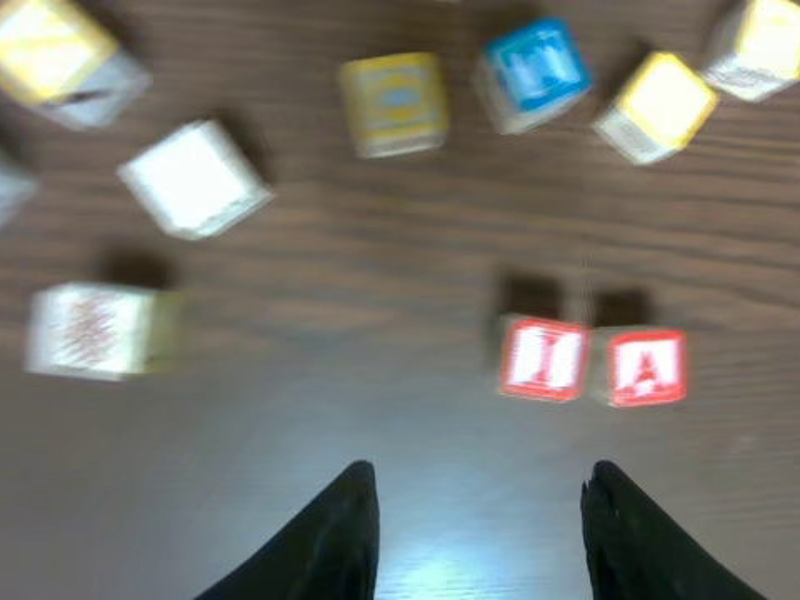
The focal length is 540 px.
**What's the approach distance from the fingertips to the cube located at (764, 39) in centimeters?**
17.8 cm along the approach axis.

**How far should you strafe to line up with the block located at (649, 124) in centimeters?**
Probably 7.0 cm right.

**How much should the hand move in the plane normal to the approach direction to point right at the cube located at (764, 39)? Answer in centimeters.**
Move the gripper 12.0 cm right and 7.2 cm up.

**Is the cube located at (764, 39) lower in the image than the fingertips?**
No.

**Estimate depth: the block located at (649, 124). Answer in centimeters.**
21.7 cm or so.

